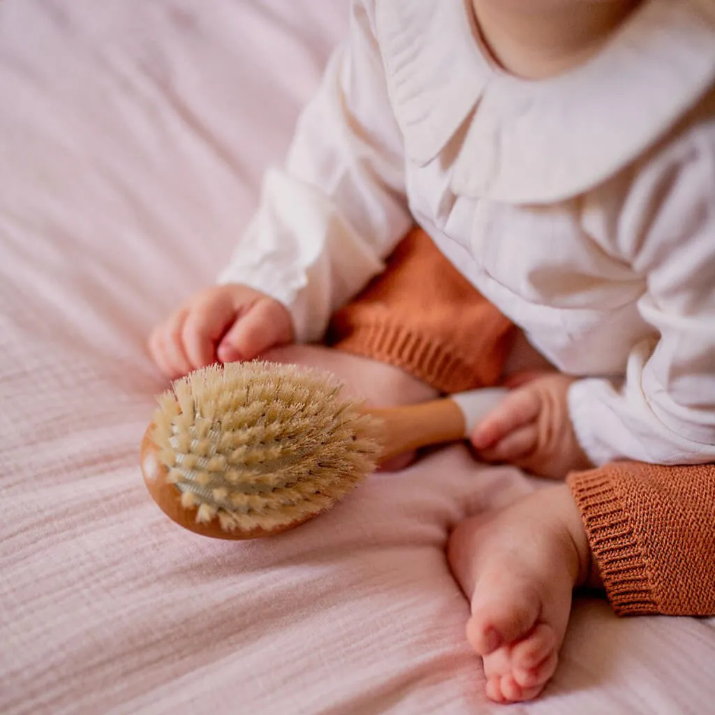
How wide do my fingers need to spread to hold the hair brush at (278, 444) in mm? Leave out the unit.
Answer:
60
Out of the hair brush at (278, 444) and the sleeve cuff at (587, 423), which one is the farther away?
Answer:
sleeve cuff
how far is the sleeve cuff at (587, 423) from the ribbed knit cuff at (412, 354) in real life
I need it in mm. Leave out the unit.
Answer:
84
